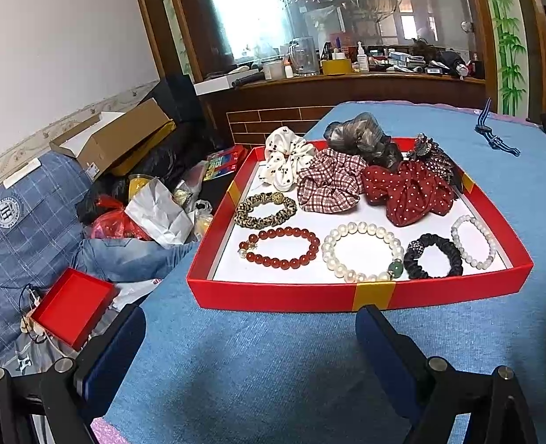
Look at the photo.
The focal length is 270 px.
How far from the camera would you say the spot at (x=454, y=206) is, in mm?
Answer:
about 245 millimetres
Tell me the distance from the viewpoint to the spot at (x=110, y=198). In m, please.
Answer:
about 0.815 metres
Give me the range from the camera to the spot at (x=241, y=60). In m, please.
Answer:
about 1.179 metres
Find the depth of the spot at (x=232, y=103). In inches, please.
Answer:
about 44.4 inches
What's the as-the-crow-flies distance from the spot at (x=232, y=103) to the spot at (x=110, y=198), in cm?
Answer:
about 66.5 centimetres
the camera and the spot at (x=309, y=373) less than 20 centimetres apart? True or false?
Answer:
true
